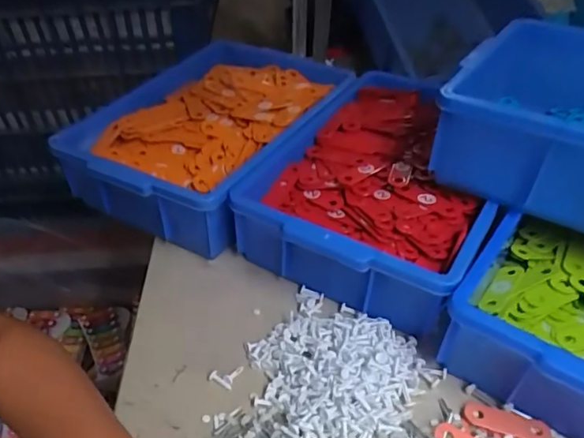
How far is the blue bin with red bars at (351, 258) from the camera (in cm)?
57.7
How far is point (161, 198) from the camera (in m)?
0.617
